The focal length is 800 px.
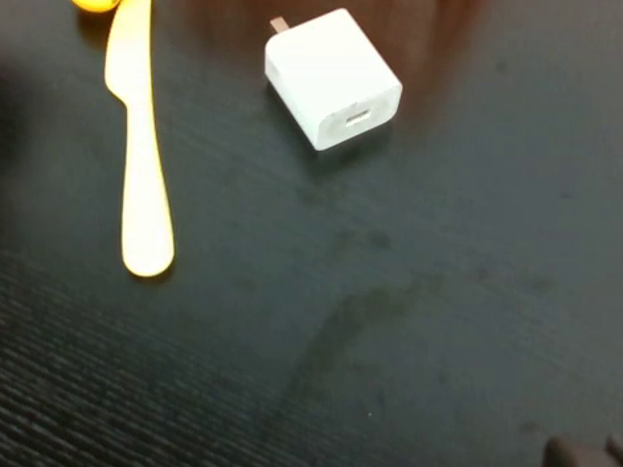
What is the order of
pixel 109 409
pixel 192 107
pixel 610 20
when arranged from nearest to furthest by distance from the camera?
pixel 109 409 < pixel 192 107 < pixel 610 20

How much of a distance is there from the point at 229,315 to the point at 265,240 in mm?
40

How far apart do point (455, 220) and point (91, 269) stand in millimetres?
167

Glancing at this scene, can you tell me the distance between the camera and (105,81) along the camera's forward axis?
40.2cm

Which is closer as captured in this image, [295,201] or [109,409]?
[109,409]

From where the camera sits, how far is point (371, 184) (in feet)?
1.26

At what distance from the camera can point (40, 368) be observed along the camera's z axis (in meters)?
0.33

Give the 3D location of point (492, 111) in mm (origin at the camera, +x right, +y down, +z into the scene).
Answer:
(90, -60, 408)

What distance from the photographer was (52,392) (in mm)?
325

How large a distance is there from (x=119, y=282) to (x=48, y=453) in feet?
0.26

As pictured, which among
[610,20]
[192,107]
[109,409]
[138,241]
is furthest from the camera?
[610,20]

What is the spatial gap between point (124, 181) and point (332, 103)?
103 millimetres

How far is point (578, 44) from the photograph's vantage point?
433mm

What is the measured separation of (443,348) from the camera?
13.62 inches

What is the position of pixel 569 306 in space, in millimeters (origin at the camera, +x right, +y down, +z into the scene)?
(114, 32, 359)

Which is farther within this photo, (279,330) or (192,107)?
(192,107)

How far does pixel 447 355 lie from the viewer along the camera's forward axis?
34.4cm

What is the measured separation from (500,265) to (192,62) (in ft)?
0.60

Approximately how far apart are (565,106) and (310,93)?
132 mm

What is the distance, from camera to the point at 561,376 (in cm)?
34.3

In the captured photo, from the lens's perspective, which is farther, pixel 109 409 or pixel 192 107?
pixel 192 107

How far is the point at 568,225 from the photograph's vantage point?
37.9 centimetres

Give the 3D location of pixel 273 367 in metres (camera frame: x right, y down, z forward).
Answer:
(-0.016, 0.057, 0.337)
